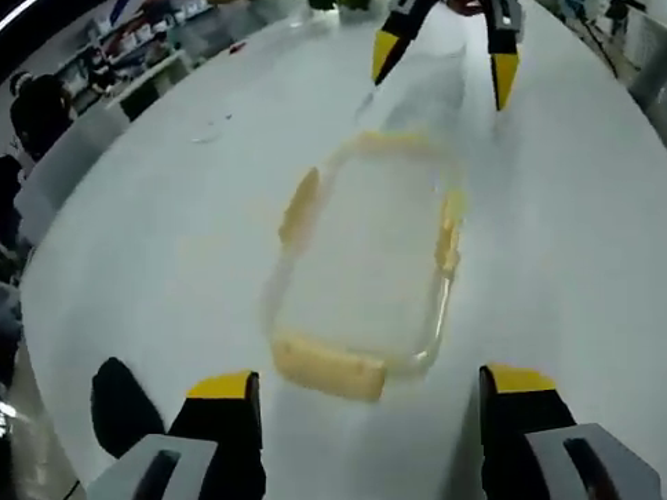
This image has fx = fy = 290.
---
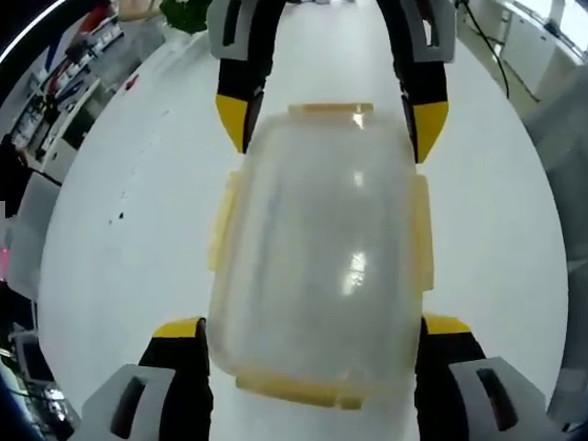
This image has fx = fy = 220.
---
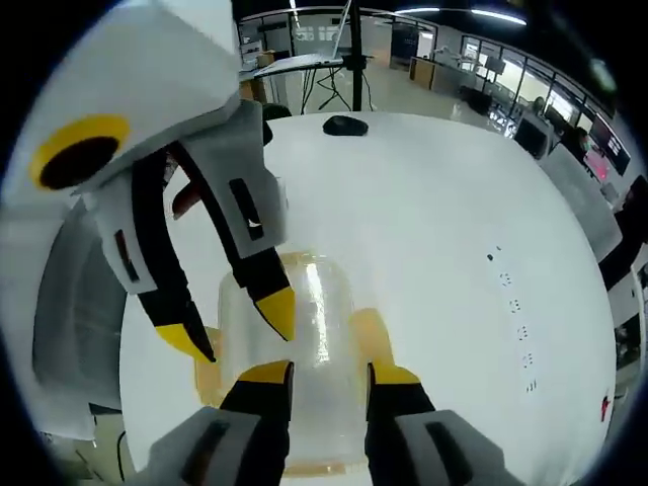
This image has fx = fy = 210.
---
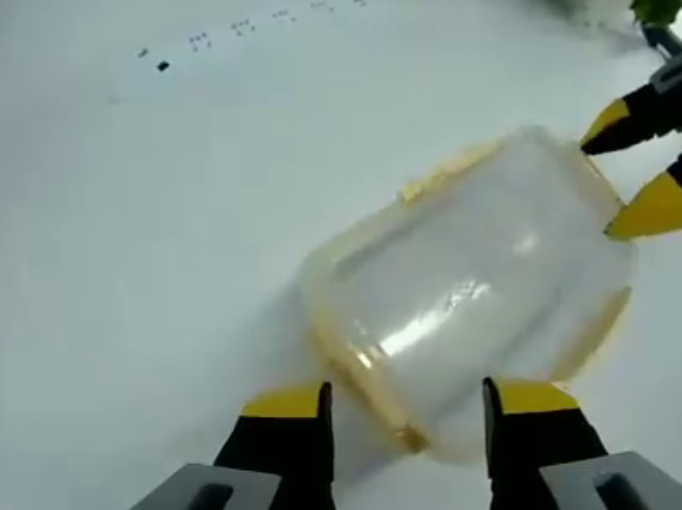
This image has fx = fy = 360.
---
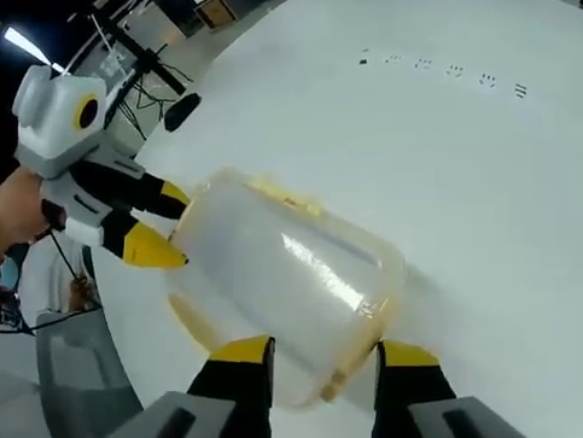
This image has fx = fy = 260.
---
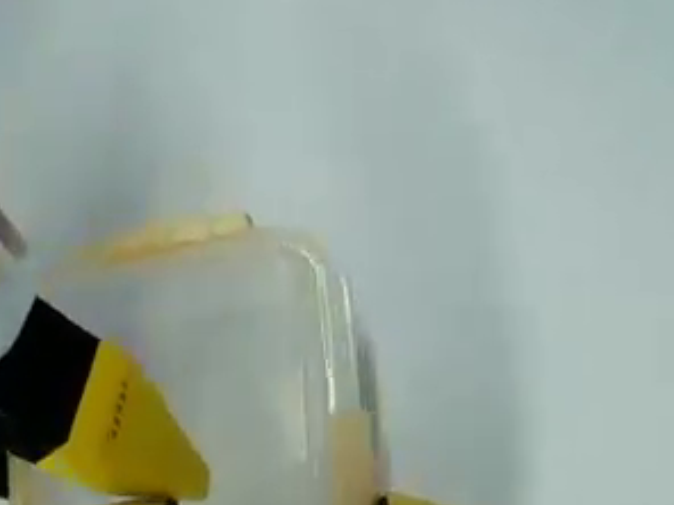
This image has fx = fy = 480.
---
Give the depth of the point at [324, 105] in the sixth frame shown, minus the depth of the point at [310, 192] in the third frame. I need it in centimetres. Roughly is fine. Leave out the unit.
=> -7
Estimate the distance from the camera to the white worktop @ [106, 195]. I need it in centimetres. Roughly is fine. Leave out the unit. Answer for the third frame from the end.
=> 21
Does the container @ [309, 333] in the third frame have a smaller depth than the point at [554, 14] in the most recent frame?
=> Yes
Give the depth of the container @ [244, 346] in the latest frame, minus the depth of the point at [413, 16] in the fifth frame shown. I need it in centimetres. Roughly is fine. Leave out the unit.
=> -10
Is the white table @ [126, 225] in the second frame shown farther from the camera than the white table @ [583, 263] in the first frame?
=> Yes
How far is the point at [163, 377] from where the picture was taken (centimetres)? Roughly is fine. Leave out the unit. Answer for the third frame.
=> 18
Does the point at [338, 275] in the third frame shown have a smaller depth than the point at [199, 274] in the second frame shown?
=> No
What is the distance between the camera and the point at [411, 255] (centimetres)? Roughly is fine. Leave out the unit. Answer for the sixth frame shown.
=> 21
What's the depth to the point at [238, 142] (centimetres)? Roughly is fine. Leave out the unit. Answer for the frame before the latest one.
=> 34
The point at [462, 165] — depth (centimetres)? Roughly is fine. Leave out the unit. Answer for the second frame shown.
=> 17
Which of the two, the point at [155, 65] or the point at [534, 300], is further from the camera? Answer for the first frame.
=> point at [155, 65]
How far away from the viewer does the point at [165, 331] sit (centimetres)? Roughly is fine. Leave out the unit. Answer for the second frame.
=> 8
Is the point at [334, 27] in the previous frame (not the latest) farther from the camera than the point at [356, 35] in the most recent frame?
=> Yes
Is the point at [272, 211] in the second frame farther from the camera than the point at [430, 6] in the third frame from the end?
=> No
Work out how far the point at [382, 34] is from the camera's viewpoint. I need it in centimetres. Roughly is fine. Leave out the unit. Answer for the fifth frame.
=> 31
